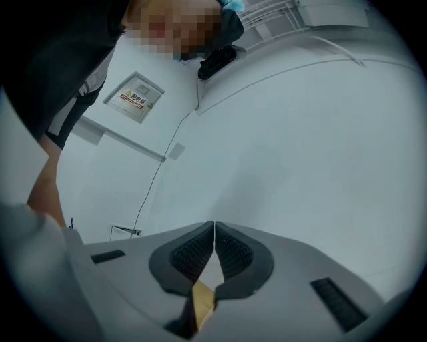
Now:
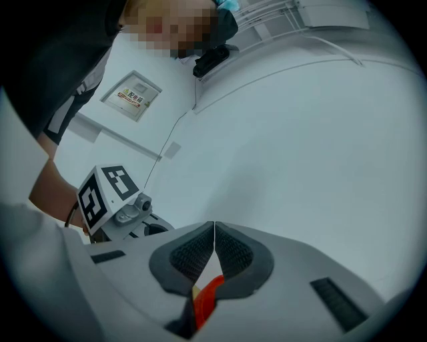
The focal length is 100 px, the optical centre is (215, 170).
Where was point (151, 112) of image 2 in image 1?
[154, 113]
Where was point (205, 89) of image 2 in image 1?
[207, 90]
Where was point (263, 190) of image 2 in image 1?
[273, 190]
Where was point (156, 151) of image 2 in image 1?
[160, 152]
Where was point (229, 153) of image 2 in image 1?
[236, 154]
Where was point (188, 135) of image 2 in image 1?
[192, 136]
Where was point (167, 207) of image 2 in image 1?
[174, 208]
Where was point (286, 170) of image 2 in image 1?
[294, 170]
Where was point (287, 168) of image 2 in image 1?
[295, 168]
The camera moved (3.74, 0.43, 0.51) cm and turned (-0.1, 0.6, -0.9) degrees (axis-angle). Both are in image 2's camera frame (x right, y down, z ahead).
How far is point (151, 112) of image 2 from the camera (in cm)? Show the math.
Match in image 1: (154, 113)
Lens distortion: too large to triangulate
Depth by eye: about 87.4 cm
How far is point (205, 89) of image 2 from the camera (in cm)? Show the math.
Match in image 1: (207, 90)
Lens distortion: too large to triangulate
Depth by eye: about 131.8 cm
